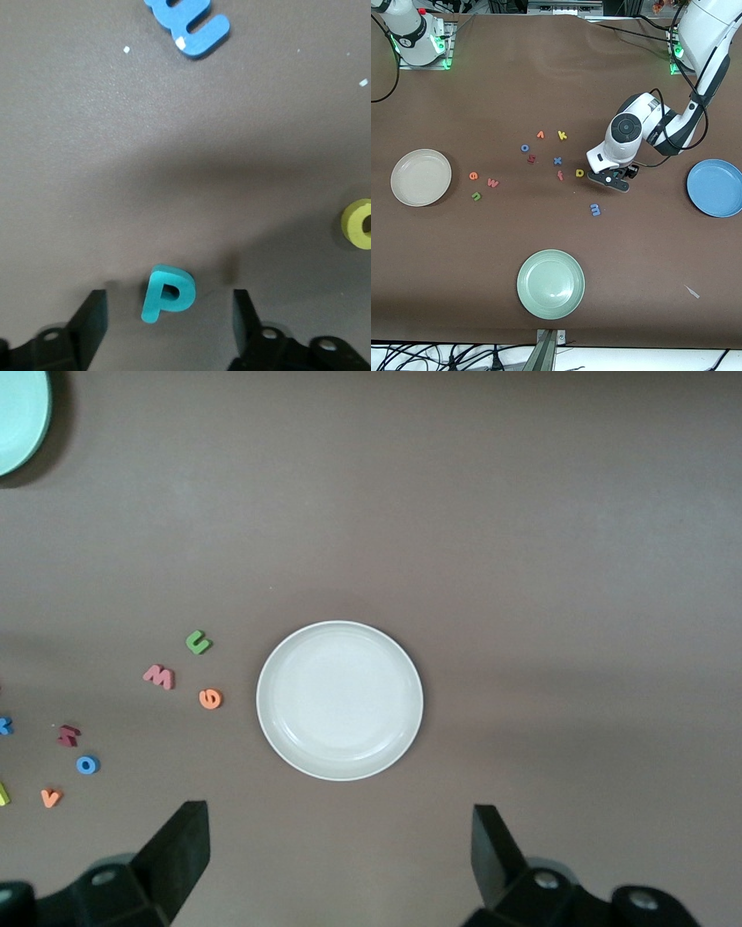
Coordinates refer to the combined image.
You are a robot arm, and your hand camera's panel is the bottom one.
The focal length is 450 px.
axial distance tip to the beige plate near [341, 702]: 38.8 cm.
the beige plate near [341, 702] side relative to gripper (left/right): Left.
